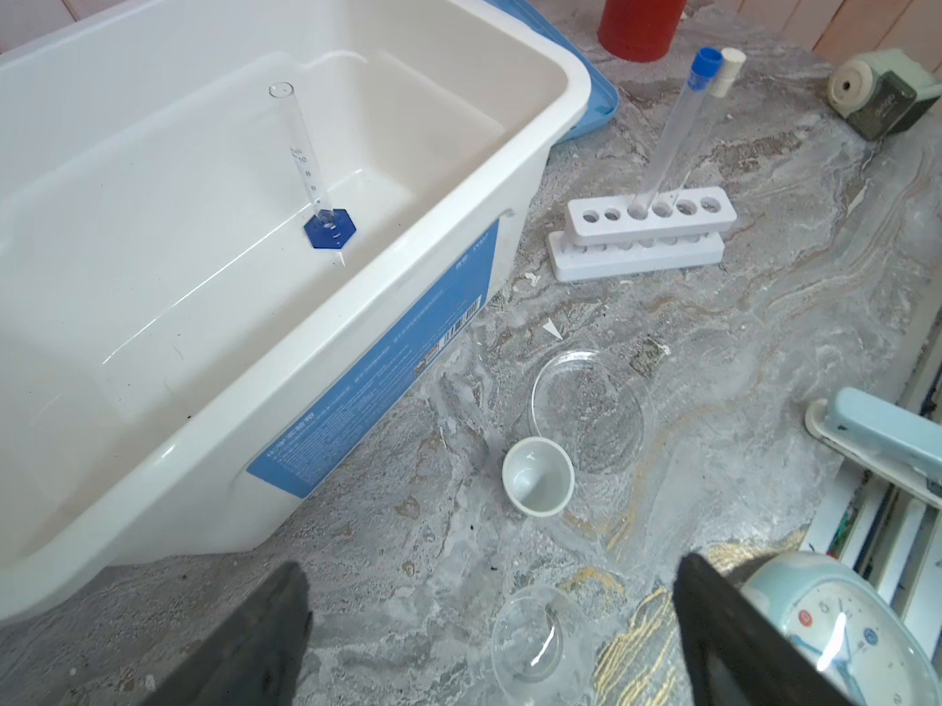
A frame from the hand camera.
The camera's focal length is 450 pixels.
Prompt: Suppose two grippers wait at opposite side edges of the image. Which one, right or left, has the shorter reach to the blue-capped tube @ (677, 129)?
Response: right

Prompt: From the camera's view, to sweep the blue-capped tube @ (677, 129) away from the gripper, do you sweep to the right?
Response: yes

